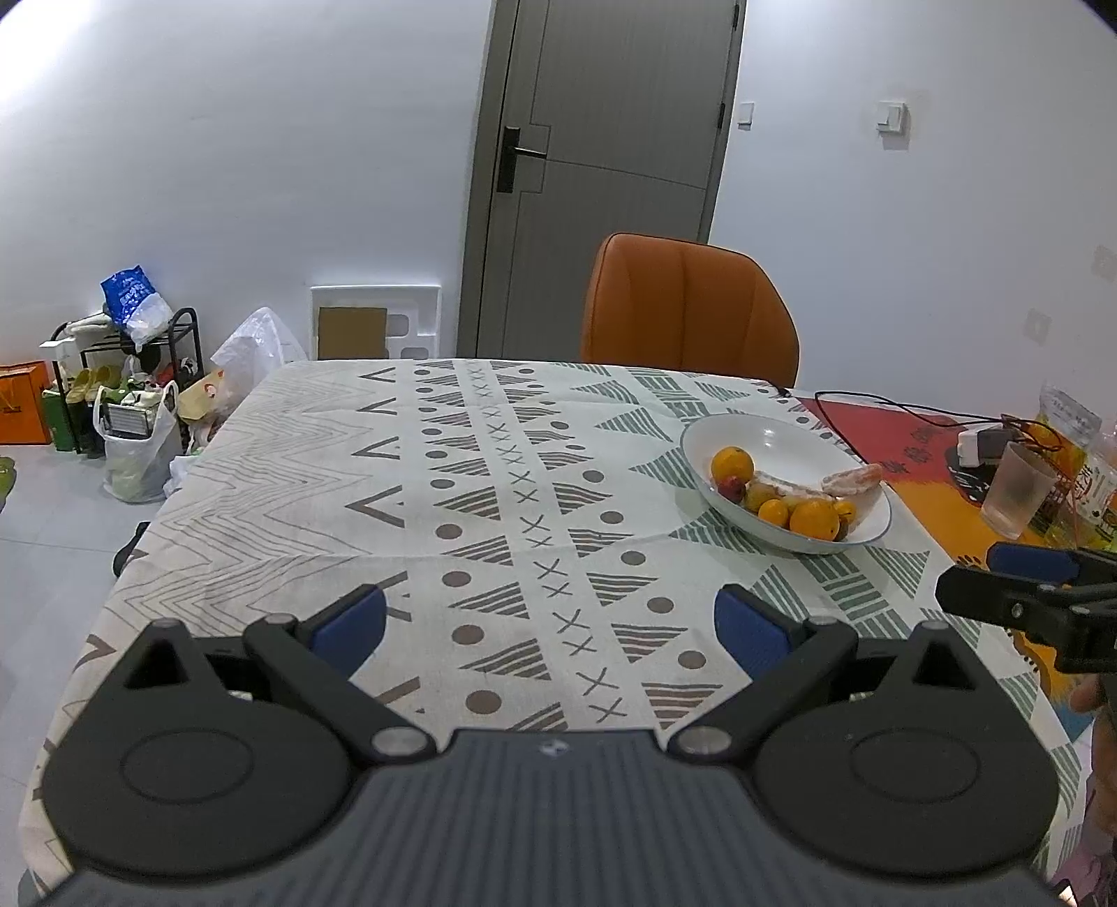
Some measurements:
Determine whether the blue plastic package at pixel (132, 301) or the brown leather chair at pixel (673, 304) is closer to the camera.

The brown leather chair is nearer.

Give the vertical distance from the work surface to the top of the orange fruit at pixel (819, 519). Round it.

It reaches 0.04 metres.

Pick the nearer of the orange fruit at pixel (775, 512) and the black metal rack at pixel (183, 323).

Should be the orange fruit.

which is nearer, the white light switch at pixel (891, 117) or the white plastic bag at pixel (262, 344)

The white light switch is the nearer one.

